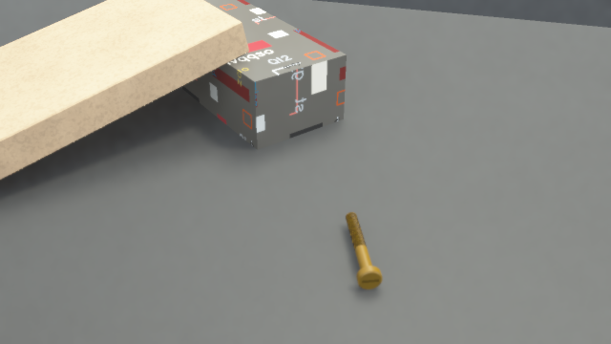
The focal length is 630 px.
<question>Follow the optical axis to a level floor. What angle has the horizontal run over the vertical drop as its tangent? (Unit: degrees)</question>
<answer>56</answer>
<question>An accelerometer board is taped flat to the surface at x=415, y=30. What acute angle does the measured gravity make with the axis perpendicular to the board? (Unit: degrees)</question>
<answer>0</answer>
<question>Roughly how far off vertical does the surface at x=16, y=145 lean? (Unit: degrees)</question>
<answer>0</answer>
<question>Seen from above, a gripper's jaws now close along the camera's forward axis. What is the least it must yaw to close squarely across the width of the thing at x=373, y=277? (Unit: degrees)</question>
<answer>83</answer>
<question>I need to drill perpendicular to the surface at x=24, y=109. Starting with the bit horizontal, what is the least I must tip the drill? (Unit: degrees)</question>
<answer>78</answer>
